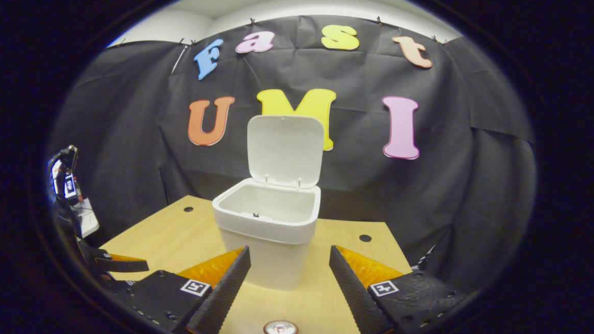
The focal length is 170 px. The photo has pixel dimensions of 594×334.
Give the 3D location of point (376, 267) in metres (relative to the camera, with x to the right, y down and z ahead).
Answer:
(0.060, 0.081, 0.087)

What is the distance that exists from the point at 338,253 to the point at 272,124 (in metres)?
0.339

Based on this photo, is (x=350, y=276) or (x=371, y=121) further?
(x=371, y=121)

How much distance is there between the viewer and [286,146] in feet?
1.280

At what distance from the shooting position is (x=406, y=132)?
54.5 cm

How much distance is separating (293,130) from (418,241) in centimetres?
87.9

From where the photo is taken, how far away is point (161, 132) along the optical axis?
30.38 inches

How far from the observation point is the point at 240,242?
0.259m

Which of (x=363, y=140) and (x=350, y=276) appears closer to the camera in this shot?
(x=350, y=276)

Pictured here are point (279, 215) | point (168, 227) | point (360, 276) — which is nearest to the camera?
point (360, 276)

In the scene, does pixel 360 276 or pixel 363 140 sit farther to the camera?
pixel 363 140

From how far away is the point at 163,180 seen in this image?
0.846 m

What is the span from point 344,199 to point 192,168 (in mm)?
835

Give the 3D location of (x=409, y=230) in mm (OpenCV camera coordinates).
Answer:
(572, 347, 617)

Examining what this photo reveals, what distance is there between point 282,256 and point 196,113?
3.058ft

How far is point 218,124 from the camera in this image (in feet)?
2.466

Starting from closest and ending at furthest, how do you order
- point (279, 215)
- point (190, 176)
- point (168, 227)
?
1. point (279, 215)
2. point (168, 227)
3. point (190, 176)

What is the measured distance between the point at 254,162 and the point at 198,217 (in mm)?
485

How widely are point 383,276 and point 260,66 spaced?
0.928 metres

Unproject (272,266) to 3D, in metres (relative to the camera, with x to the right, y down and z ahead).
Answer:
(-0.049, 0.227, 0.270)

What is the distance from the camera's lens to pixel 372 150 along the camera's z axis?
0.612 metres

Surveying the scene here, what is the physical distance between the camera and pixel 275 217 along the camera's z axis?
44.1cm

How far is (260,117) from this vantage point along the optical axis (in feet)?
1.223
